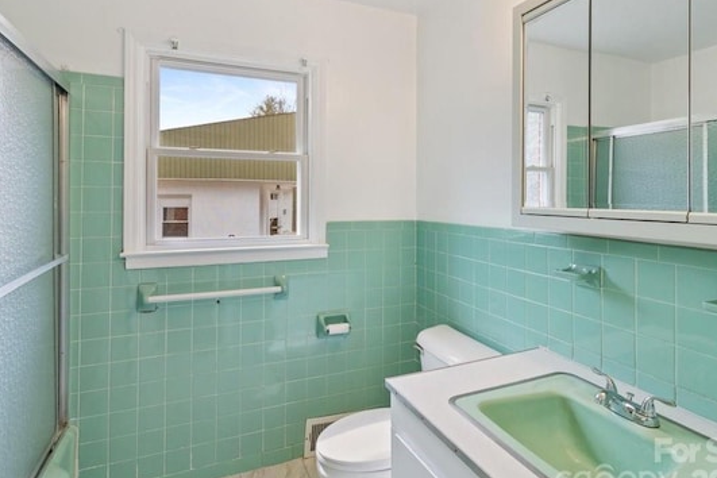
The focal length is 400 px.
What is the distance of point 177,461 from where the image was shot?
75.4 inches

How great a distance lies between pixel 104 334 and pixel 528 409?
1.71m

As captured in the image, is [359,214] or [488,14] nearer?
[488,14]

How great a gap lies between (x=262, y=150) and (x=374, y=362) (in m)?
1.31

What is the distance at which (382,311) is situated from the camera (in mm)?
2292

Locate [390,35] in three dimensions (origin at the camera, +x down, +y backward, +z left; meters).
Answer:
(-1.15, -2.24, -0.18)

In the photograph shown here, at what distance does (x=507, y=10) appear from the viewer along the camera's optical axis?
163cm

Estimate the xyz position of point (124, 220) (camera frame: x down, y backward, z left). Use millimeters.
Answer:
(-82, -1772, 1024)

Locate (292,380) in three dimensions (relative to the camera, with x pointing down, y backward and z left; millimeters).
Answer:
(728, -2105, 341)

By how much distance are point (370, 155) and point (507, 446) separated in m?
1.63

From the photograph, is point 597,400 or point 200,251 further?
point 200,251

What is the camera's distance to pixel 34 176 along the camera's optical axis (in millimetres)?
1423

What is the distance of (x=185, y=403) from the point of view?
1.92 m

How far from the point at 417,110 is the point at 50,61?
5.70 feet

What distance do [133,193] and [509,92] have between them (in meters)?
1.67

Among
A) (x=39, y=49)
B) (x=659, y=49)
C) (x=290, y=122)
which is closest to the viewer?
(x=659, y=49)

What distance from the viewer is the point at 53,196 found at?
1.60 metres

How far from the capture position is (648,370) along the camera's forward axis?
3.85ft

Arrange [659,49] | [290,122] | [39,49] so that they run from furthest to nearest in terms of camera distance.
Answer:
[290,122] → [39,49] → [659,49]

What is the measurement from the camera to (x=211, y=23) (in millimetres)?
1881

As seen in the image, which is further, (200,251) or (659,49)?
(200,251)

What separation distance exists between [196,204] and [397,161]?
1.11 metres

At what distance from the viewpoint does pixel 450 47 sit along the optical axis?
2.00 meters
